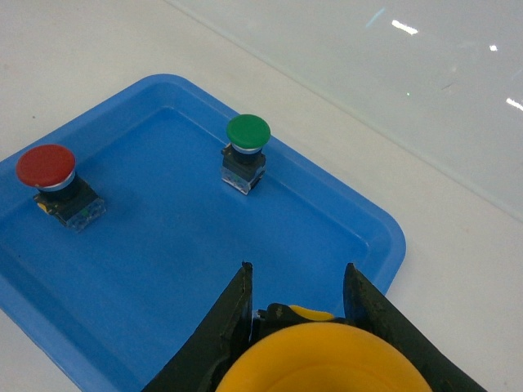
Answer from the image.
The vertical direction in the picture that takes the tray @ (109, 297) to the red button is up.
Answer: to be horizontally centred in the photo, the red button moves right.
